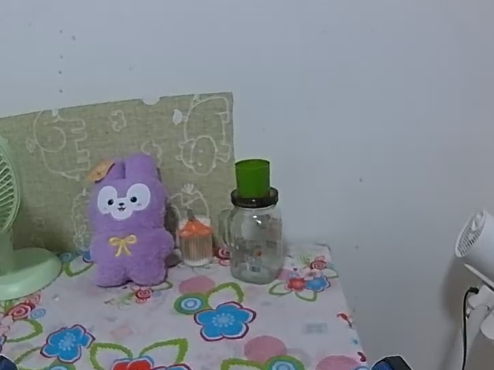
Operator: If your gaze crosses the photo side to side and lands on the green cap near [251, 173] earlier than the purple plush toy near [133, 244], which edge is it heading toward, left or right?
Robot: left
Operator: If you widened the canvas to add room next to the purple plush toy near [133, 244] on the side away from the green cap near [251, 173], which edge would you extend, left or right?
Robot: left
